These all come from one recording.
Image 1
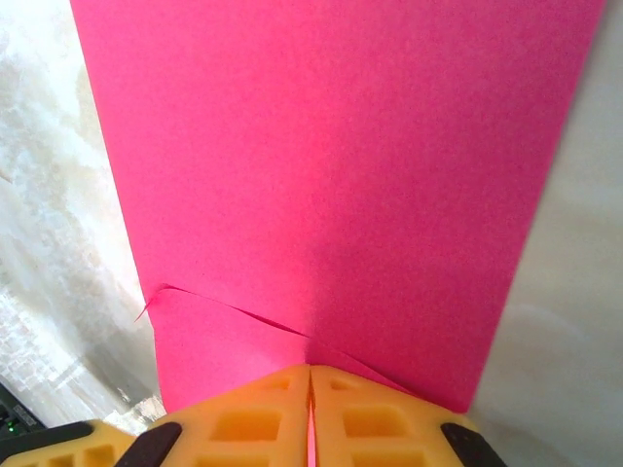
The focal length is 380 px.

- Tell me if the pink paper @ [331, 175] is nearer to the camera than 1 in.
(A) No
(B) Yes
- A
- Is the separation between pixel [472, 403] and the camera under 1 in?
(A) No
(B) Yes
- A
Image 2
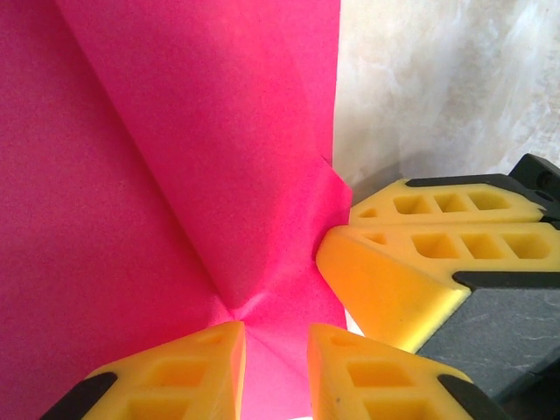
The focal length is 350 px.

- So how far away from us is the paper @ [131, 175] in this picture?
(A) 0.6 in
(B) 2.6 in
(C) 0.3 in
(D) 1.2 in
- B
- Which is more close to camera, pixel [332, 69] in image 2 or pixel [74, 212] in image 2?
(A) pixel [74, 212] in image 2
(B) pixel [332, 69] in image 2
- A
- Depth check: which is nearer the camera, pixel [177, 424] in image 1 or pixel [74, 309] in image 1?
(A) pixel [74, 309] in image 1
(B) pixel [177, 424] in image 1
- B
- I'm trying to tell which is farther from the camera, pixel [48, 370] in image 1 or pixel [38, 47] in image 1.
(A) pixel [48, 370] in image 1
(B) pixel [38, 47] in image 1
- A
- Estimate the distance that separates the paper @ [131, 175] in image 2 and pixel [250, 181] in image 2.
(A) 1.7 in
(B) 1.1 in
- B
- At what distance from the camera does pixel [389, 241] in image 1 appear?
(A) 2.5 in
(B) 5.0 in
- A
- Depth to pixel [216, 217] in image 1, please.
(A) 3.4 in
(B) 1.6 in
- A
